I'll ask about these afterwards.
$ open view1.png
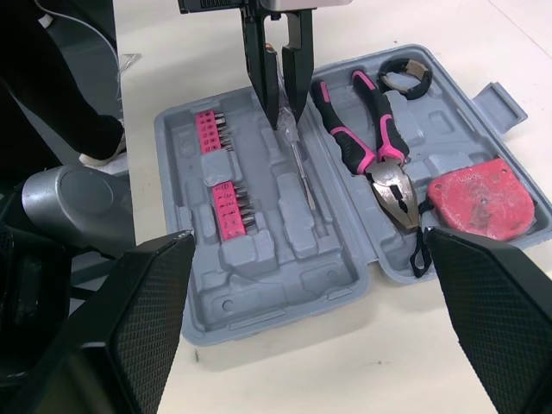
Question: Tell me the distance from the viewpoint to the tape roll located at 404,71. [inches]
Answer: about 12.0 inches

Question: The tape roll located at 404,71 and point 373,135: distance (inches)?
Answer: about 3.3 inches

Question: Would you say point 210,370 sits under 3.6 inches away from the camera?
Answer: no

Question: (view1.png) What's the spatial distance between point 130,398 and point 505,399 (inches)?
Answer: about 2.9 inches

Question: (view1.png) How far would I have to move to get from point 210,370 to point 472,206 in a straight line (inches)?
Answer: about 7.8 inches

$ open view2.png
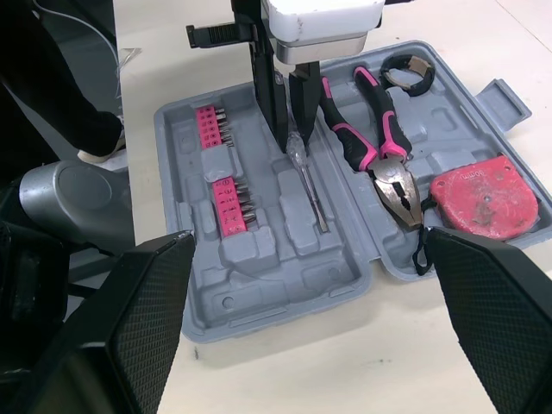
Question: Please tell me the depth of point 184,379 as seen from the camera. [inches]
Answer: about 7.9 inches

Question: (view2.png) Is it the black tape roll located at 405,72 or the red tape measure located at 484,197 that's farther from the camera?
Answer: the black tape roll

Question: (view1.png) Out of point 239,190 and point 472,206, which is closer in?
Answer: point 472,206

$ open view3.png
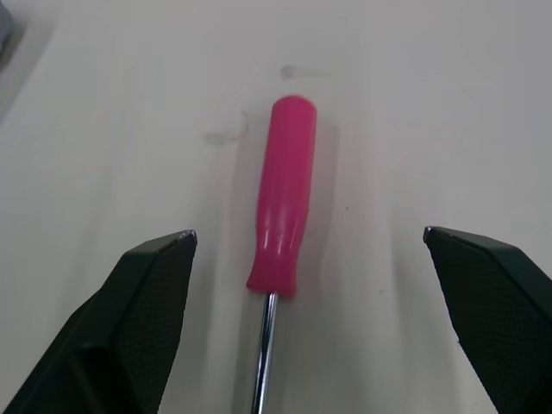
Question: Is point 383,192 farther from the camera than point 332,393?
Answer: yes

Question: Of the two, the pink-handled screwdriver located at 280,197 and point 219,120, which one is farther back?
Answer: point 219,120

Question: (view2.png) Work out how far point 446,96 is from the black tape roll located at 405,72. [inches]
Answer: about 1.7 inches

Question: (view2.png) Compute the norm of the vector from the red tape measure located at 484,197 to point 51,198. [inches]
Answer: about 14.9 inches

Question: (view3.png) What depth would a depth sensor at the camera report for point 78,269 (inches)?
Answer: about 5.5 inches

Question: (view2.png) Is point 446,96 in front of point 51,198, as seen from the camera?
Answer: yes

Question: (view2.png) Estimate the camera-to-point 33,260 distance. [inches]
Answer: about 11.1 inches

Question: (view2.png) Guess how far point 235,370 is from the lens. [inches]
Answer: about 7.9 inches

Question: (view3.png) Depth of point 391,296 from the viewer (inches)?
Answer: about 4.8 inches

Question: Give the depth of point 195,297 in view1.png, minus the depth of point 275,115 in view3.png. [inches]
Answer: 3.0 inches

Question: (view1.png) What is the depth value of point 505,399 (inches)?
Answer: about 2.6 inches

